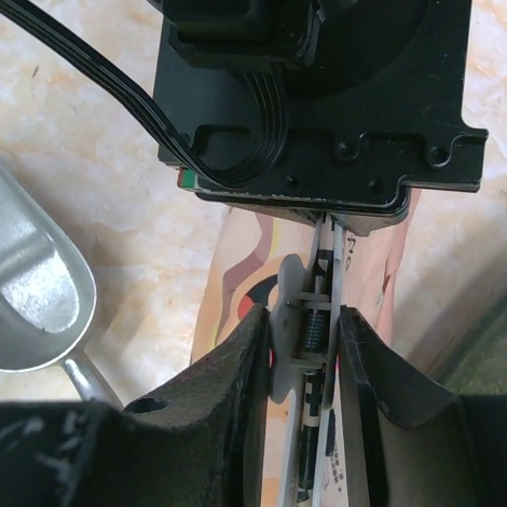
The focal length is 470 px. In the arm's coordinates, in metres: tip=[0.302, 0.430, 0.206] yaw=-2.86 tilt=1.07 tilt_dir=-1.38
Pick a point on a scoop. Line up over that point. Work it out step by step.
Scoop: at (5, 263)
Spot straight below the gripper: (309, 315)
Error right in the picture ≈ -0.171 m
Error up in the picture ≈ 0.041 m
Picture right, in the arm's axes = (cos(yaw), sin(yaw)) = (cos(-2.86), sin(-2.86)) = (-0.961, -0.278)
Picture up, in the arm's axes = (-sin(yaw), cos(yaw)) = (0.278, -0.961)
Move = error right * picture right + error up * picture up = -0.171 * (-0.961, -0.278) + 0.041 * (0.278, -0.961) = (0.176, 0.008) m
Goal = tip + move = (0.302, 0.430) + (0.176, 0.008) = (0.478, 0.438) m
Length of the move = sqrt(0.176^2 + 0.008^2) = 0.176 m
Lined up already (within 0.02 m)? 0.176 >= 0.02, so no
